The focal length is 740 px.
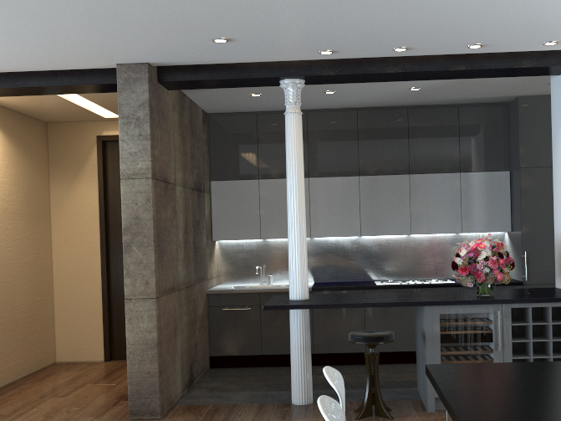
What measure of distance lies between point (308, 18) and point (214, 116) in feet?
13.1

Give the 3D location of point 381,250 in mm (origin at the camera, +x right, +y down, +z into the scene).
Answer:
(1256, 498, 9143)

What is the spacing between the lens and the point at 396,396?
6.73 m

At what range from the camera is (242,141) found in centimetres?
895

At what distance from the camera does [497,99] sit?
8.49 meters

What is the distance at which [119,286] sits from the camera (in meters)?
9.37

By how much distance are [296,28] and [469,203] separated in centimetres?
412

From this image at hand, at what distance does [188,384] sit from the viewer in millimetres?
7365

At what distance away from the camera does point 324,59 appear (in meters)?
6.33

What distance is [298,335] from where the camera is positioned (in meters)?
6.56

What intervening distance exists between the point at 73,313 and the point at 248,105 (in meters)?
3.43

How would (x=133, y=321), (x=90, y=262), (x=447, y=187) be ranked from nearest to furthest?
1. (x=133, y=321)
2. (x=447, y=187)
3. (x=90, y=262)

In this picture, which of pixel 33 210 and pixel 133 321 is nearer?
pixel 133 321

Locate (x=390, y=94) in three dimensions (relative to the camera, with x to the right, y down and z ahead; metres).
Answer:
(1.18, -1.25, 8.02)

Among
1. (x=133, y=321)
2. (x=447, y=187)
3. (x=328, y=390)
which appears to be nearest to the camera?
(x=133, y=321)

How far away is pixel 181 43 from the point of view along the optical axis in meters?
5.71

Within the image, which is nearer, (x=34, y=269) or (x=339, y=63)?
(x=339, y=63)

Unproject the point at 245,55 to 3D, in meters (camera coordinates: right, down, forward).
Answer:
(-0.28, -1.26, 6.15)

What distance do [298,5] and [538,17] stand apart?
5.67 ft

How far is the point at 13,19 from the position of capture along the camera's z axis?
5032mm

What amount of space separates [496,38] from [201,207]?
3918mm

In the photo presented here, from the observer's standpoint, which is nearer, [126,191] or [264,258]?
[126,191]

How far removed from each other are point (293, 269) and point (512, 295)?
1.92m
